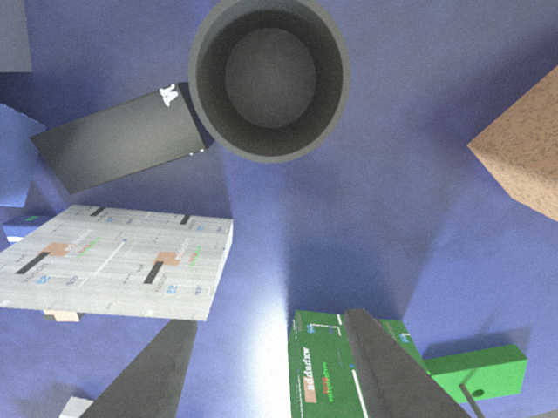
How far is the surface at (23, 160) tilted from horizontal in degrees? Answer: 90
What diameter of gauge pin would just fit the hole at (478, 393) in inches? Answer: 0.4
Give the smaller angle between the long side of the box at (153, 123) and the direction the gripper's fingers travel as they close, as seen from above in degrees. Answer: 18
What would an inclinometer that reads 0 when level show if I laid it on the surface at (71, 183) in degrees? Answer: 0
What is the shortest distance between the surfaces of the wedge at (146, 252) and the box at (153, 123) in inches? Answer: 0.6
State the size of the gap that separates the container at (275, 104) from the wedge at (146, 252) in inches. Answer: 2.3
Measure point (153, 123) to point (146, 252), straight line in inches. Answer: 2.4
